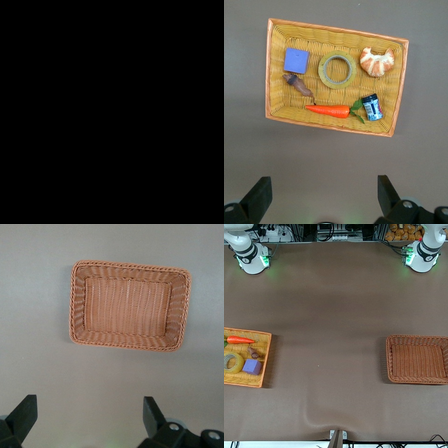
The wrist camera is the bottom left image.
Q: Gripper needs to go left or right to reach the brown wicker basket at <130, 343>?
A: right
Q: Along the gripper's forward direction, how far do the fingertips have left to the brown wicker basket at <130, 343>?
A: 407 millimeters
